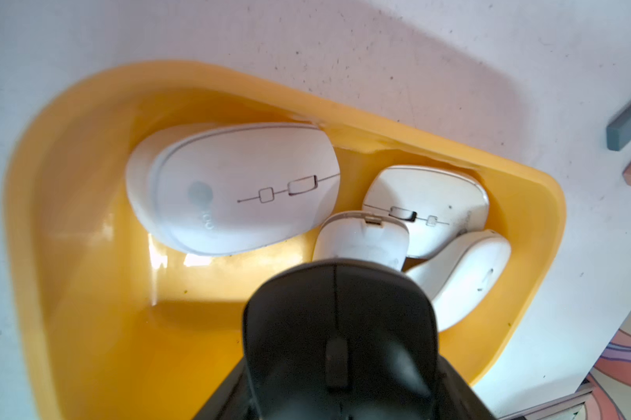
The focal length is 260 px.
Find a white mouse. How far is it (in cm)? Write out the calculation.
Position in the image: (457, 278)
Edges: (446, 246), (482, 299)
Size in the image = √((482 − 446)² + (299 − 246)²) = 64 px
True size ≈ 4.4 cm
Depth = focal length × true size ÷ size in the image = 260 × 4.4 ÷ 64 = 17.9 cm
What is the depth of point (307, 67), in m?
0.137
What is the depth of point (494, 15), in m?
0.160
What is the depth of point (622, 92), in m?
0.222
